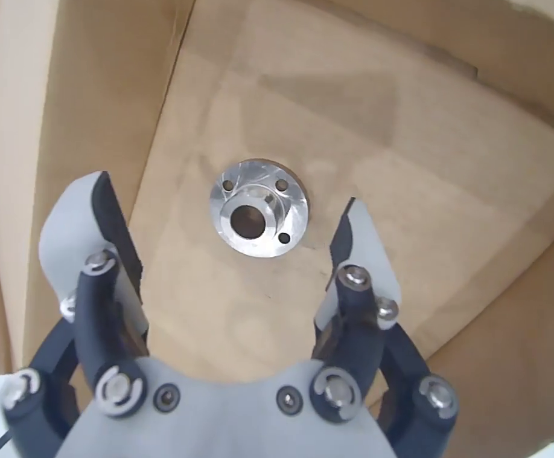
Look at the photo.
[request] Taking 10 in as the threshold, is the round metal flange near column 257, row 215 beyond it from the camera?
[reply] No
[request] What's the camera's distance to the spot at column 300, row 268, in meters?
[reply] ~0.176 m
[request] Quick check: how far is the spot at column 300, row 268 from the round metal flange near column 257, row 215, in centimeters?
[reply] ~4.7 cm
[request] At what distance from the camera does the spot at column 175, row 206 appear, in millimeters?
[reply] ~178 mm
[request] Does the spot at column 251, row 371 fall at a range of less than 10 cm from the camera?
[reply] No
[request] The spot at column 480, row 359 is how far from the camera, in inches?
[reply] ~6.0 in
